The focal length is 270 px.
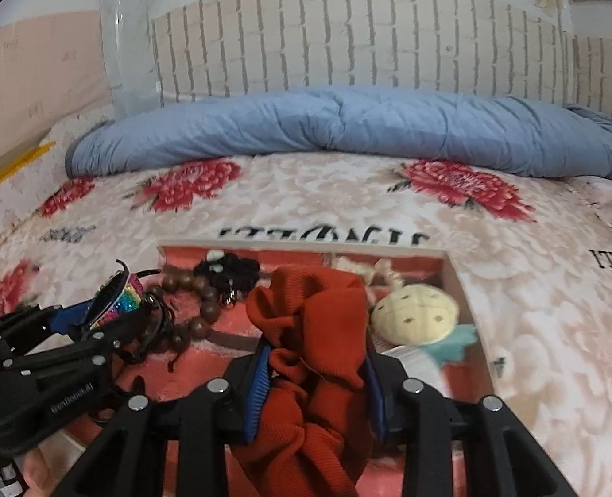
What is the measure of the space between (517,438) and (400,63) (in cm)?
107.2

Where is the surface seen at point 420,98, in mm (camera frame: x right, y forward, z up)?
(290, 584, 391)

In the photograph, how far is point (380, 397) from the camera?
69 millimetres

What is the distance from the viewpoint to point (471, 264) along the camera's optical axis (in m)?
0.267

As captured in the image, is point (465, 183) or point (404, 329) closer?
point (404, 329)

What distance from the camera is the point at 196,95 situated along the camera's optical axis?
94.9 cm

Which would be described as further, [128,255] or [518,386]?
[128,255]

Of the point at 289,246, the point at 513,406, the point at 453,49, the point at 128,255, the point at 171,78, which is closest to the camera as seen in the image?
the point at 513,406

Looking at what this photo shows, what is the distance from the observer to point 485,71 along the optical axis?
2.304ft

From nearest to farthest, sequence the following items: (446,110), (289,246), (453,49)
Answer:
(289,246)
(446,110)
(453,49)

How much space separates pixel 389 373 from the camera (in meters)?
0.080

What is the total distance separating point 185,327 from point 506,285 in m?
0.316

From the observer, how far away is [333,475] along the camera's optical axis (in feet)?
0.192

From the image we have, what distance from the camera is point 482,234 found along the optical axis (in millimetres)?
307

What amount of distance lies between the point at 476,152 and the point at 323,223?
0.445 m

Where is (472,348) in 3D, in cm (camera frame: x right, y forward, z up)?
(12.6, 16.8, -7.4)

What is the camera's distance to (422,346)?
0.503ft

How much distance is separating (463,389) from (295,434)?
0.155m

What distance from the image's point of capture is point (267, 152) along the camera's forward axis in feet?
2.064

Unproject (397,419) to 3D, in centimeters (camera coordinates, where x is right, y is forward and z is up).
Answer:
(2.5, 6.1, -4.7)

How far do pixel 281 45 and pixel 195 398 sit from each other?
3.570 ft

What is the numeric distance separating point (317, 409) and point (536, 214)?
501mm

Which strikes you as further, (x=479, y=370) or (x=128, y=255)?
(x=128, y=255)
